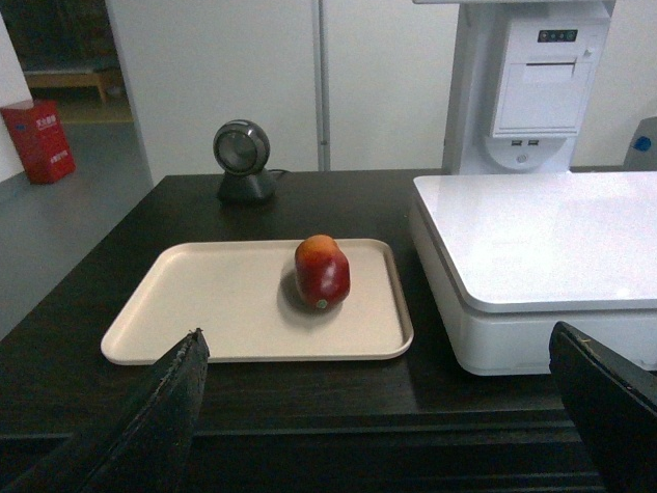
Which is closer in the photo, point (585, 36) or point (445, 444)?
point (445, 444)

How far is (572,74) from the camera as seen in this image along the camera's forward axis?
0.532 metres

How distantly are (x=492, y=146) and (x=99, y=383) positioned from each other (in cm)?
56.4

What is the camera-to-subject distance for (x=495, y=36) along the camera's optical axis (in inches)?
20.86

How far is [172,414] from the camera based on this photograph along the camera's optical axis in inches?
3.25

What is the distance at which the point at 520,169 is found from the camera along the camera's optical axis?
62.6 cm

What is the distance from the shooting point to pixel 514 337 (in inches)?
12.78

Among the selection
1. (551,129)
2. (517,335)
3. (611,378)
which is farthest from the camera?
(551,129)

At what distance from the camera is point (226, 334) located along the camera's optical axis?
422mm

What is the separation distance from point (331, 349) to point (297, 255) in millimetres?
117

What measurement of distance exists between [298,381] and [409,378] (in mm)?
98

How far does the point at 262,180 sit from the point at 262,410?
0.458 meters

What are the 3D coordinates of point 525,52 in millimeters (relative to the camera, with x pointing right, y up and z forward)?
(248, 245, 521)

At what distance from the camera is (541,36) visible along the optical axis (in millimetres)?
513

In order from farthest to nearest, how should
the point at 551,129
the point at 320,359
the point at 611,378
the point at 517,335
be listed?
the point at 551,129
the point at 320,359
the point at 517,335
the point at 611,378

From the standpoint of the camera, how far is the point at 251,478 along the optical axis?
1.137 ft

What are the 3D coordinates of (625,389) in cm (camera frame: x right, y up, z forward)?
(5.4, -2.6, 7.3)

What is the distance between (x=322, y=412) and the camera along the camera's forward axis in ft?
1.107

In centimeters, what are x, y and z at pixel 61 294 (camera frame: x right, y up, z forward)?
(-31.6, -5.7, 49.9)

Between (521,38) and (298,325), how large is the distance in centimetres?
44.2

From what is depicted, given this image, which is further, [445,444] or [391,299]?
[391,299]

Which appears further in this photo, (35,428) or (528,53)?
(528,53)

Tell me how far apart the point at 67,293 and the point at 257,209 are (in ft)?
0.992
